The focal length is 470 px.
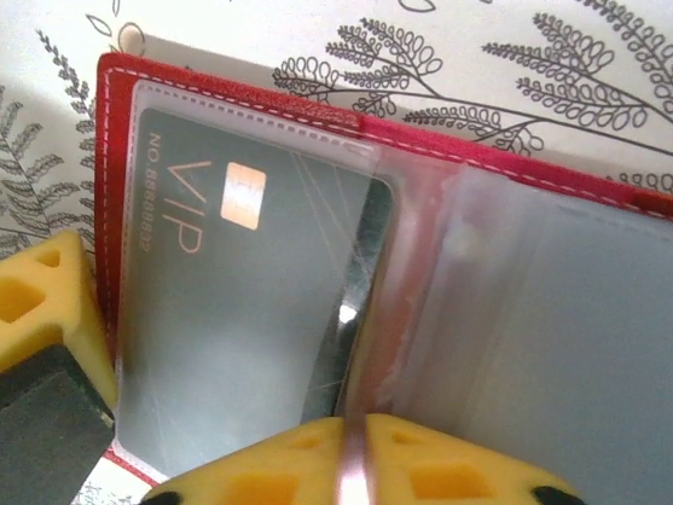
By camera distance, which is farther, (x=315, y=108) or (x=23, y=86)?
(x=23, y=86)

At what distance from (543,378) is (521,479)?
0.065 ft

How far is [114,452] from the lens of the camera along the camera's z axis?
133 millimetres

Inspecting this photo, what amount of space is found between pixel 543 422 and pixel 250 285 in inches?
2.36

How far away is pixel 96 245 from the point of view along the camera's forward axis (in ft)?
0.367

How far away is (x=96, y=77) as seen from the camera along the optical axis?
0.352ft

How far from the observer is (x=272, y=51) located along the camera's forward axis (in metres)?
0.089

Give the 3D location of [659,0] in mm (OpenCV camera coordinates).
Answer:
(45, -35, 64)

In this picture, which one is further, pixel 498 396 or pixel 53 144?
pixel 53 144

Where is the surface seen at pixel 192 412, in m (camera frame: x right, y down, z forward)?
(-0.033, 0.037, 0.109)

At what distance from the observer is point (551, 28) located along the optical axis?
6.9cm

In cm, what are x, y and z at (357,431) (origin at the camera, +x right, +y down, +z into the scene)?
(0.4, 3.6, 9.5)

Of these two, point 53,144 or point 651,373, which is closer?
point 651,373

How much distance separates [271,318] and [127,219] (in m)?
0.040

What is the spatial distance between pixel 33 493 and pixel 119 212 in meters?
0.059

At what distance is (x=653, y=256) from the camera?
0.068m

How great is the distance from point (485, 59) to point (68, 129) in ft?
0.317

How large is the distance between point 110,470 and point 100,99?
0.338 ft

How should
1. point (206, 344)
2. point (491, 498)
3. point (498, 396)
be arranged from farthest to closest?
1. point (206, 344)
2. point (498, 396)
3. point (491, 498)

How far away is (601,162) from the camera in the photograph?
0.231 ft

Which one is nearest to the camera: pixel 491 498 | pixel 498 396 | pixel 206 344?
pixel 491 498

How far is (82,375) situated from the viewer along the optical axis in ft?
0.298

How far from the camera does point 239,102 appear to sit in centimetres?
8.9
